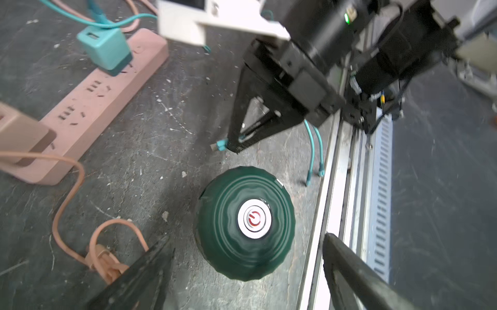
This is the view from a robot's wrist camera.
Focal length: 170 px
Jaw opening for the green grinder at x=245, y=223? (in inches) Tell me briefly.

About 3.0 in across.

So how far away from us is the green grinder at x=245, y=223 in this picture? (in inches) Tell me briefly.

About 4.8 in.

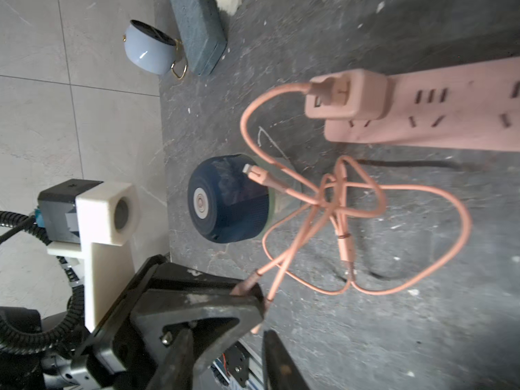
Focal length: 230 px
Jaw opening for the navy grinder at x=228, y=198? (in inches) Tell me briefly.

About 3.7 in across.

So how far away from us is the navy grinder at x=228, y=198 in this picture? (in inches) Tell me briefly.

About 8.4 in.

